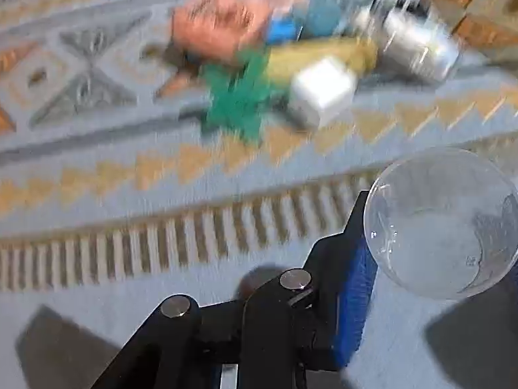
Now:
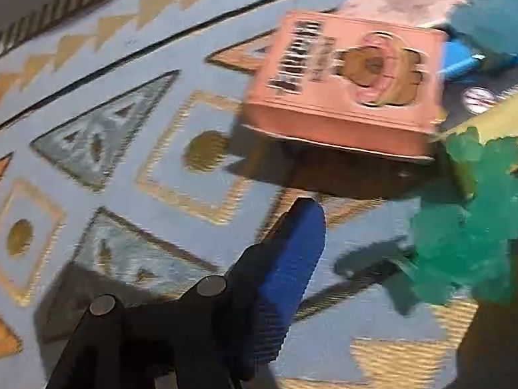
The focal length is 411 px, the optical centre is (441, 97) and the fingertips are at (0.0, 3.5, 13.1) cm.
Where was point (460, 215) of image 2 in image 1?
[236, 84]
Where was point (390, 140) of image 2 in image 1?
[222, 52]
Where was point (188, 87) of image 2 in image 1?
[153, 20]
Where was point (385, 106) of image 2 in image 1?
[223, 35]
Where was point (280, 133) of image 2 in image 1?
[183, 46]
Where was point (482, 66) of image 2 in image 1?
[299, 35]
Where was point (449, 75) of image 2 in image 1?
[279, 36]
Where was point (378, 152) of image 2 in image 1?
[217, 58]
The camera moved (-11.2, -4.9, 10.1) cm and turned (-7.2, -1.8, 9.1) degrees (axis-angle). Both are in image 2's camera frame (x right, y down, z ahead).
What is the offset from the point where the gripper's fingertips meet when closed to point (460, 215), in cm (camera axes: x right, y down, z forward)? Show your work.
In image 1: (236, 84)
Lens distortion: too large to triangulate
Depth by eye ≈ 10.5 cm
Right of the camera = (x - centre x) × depth / focal length = (460 - 441) × 10.5 / 411 = 0.5 cm
Down from the camera = (y - centre y) × depth / focal length = (215 - 97) × 10.5 / 411 = 3.0 cm
Offset = (right, down, depth) - fingertips = (0.5, 3.0, 10.5) - (0.0, 3.5, 13.1) = (0.5, -0.5, -2.6) cm
Is that point where the fingertips would close? maybe
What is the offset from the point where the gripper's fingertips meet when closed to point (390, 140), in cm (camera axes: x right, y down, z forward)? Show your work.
In image 1: (222, 52)
Lens distortion: too large to triangulate
Depth by eye ≈ 11.1 cm
Right of the camera = (x - centre x) × depth / focal length = (390 - 441) × 11.1 / 411 = -1.4 cm
Down from the camera = (y - centre y) × depth / focal length = (140 - 97) × 11.1 / 411 = 1.2 cm
Offset = (right, down, depth) - fingertips = (-1.4, 1.2, 11.1) - (0.0, 3.5, 13.1) = (-1.4, -2.3, -2.0) cm
Is that point where the fingertips would close? no
